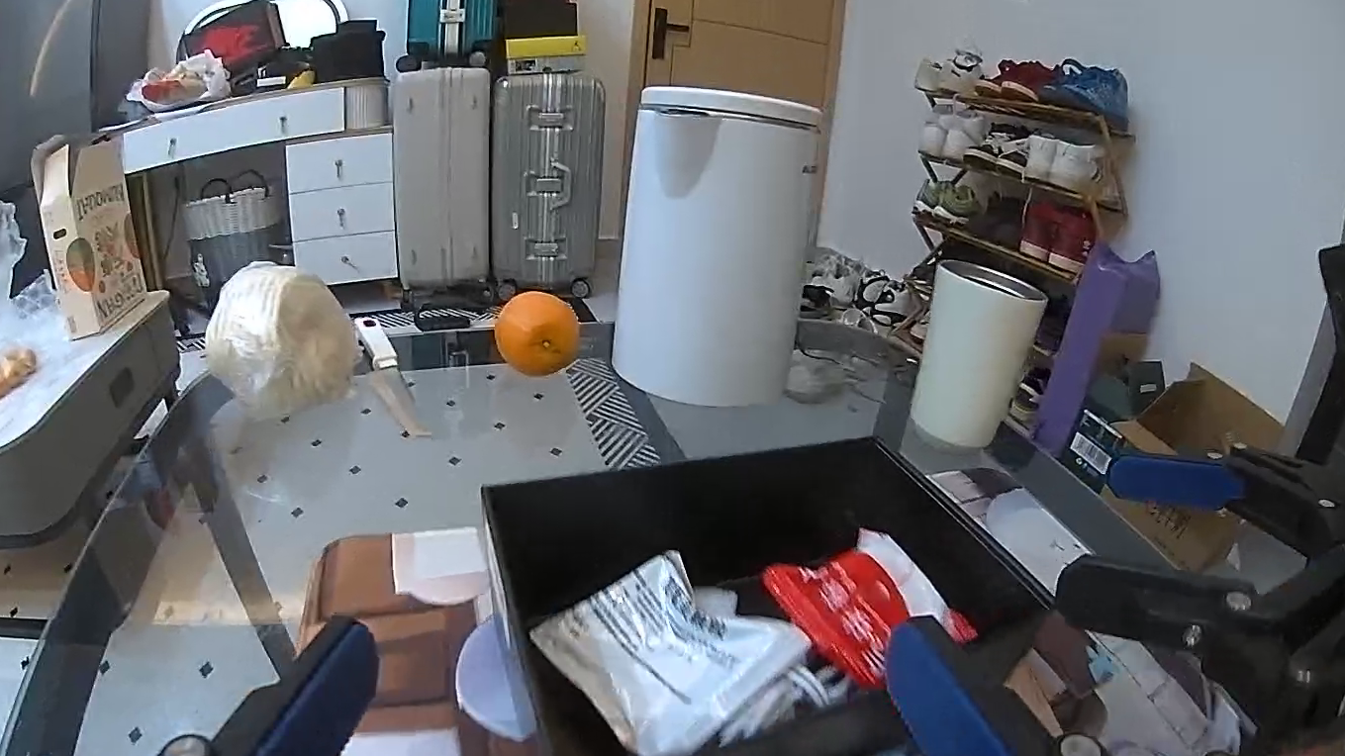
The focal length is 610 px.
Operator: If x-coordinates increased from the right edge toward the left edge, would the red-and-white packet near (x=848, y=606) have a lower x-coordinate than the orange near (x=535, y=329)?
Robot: Yes.
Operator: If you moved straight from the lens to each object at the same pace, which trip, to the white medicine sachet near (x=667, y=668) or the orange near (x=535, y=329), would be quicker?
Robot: The white medicine sachet.
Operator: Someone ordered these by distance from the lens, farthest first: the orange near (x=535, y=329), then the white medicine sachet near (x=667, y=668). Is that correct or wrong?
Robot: Correct.
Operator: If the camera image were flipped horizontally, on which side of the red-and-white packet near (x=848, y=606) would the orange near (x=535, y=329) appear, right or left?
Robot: Right.
